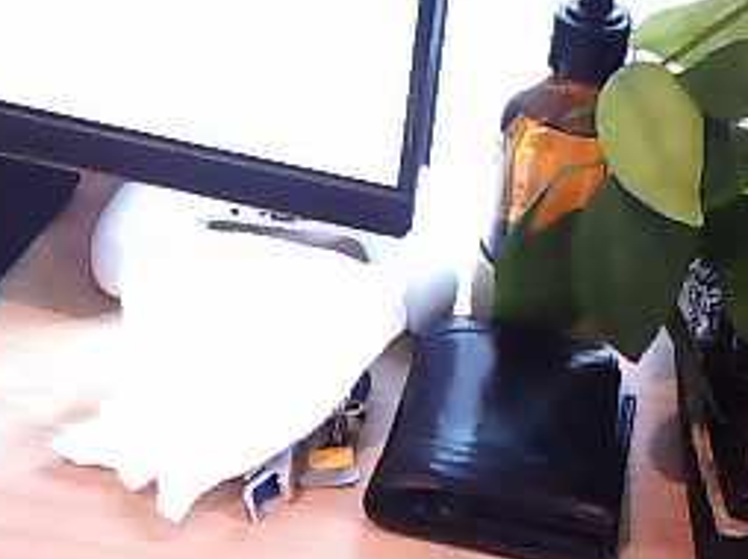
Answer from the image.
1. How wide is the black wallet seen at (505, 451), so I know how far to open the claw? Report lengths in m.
0.088 m, roughly.
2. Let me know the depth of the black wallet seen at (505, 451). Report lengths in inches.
About 19.5 in from the camera.
